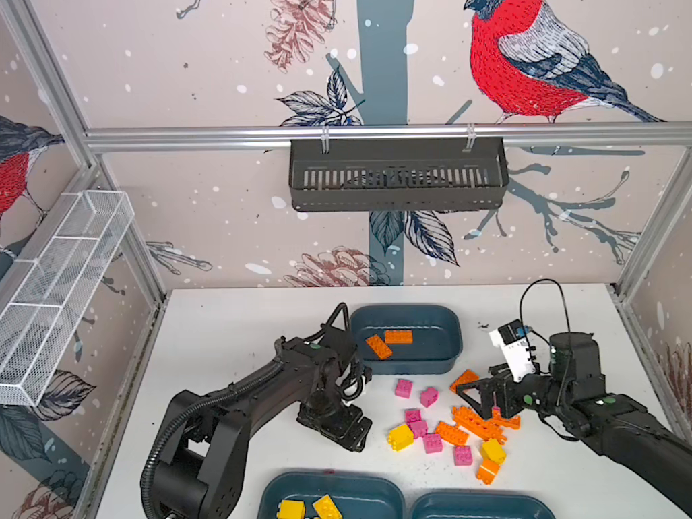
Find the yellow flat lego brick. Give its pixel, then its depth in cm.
(325, 507), 87.4 cm
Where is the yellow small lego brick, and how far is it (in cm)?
(494, 451), 94.2 cm
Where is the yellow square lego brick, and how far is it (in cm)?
(402, 438), 95.8 cm
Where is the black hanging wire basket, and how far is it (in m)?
(400, 176), 1.090 m
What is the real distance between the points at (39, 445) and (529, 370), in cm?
84.5
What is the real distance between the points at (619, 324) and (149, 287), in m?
1.173
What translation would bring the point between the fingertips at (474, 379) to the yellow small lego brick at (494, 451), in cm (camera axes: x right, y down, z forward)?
5.4, 14.4, 7.2
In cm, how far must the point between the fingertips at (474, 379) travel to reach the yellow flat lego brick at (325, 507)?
35.1
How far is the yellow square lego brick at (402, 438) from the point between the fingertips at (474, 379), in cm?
19.4
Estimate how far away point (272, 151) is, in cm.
102.9
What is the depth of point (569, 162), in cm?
104.2
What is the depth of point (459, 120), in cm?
97.8
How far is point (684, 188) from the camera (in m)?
1.033
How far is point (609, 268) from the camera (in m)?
1.250
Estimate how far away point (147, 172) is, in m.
1.044
